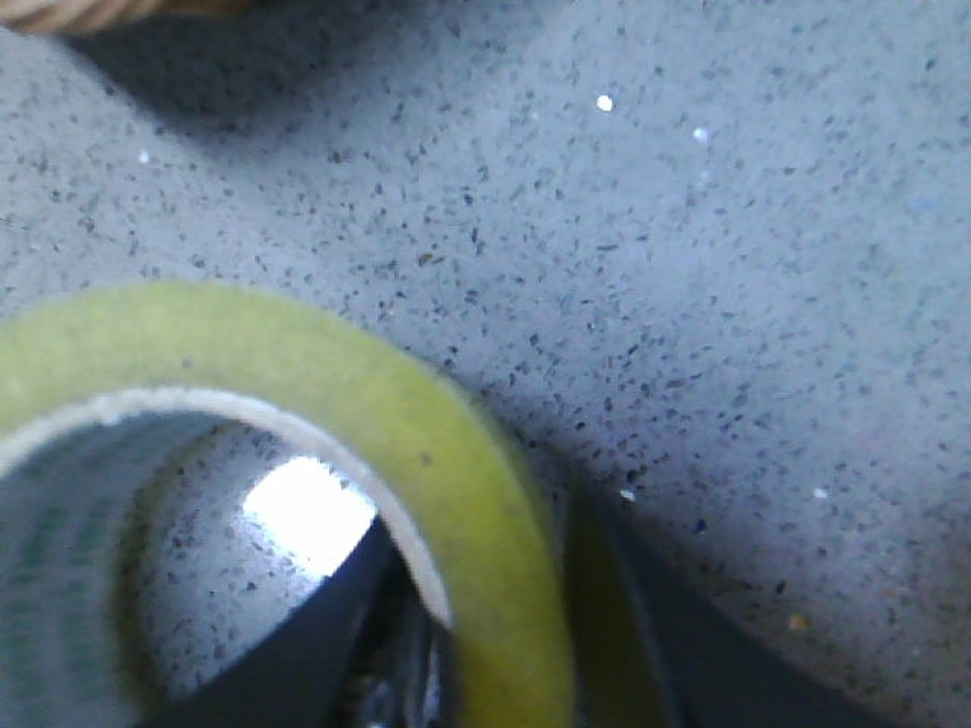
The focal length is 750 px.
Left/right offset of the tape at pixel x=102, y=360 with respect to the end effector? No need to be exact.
left by 5cm
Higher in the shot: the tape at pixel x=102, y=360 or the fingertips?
the tape at pixel x=102, y=360
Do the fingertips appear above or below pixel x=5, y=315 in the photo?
below
